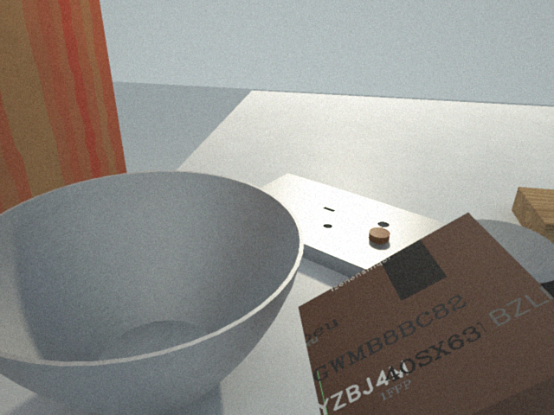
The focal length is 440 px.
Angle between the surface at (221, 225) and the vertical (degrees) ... 25 degrees
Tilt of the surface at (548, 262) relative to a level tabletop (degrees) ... 0 degrees
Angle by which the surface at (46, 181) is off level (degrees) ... 90 degrees
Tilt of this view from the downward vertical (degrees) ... 62 degrees
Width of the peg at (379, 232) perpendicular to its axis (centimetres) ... 2 centimeters
